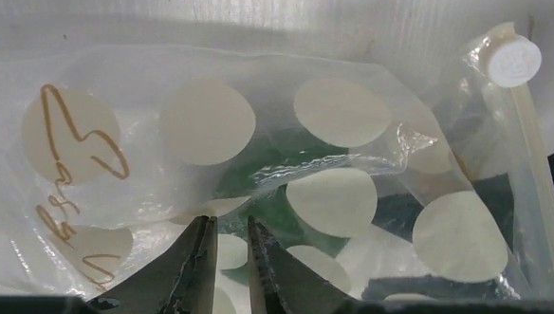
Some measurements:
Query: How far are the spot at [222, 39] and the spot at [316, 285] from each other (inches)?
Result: The distance of the spot at [222, 39] from the spot at [316, 285] is about 5.5 in.
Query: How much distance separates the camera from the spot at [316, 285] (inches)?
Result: The range from the camera to the spot at [316, 285] is 3.3 in.
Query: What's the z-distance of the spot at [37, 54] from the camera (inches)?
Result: The range from the camera to the spot at [37, 54] is 6.6 in.
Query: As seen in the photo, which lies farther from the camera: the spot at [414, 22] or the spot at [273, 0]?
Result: Of the two, the spot at [414, 22] and the spot at [273, 0], the farther is the spot at [414, 22].
